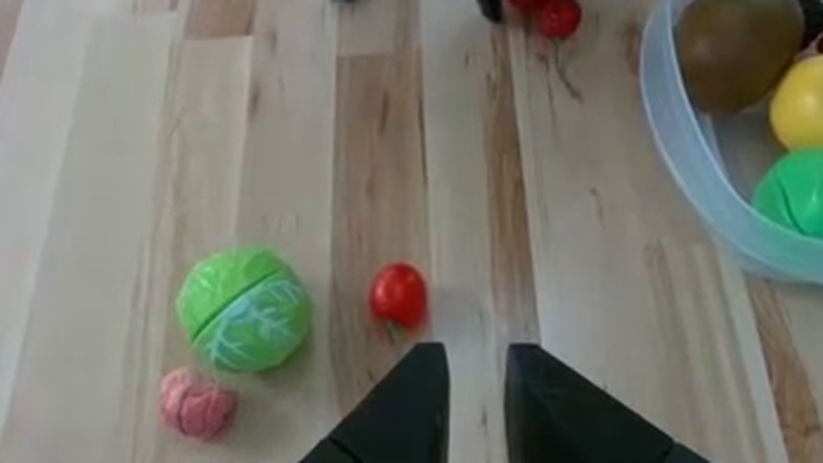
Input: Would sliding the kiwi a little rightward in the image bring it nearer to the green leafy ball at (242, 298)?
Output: No.
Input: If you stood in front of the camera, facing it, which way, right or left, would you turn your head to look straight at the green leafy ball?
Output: Right.
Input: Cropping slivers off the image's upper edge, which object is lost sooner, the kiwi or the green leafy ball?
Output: The kiwi.
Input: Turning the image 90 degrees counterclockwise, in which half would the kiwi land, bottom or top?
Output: Top.
